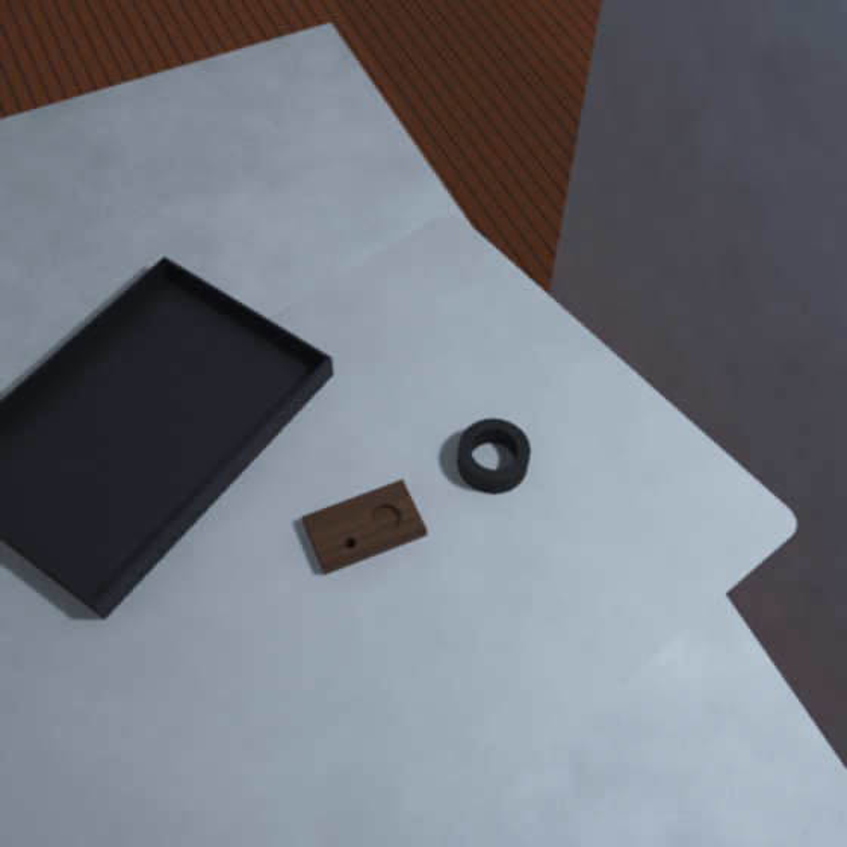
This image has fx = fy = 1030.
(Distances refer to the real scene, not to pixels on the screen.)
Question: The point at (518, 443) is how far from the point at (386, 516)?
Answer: 102 millimetres

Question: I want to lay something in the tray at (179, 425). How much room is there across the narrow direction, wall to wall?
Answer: 157 millimetres

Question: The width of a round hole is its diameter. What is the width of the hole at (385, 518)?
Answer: 21 millimetres

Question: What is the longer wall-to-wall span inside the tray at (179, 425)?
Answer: 228 millimetres

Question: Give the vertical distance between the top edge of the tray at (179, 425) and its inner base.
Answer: 19 millimetres

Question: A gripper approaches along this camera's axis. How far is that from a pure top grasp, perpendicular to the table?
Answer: 32 degrees

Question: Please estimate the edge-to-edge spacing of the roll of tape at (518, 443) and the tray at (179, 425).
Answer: 110 millimetres

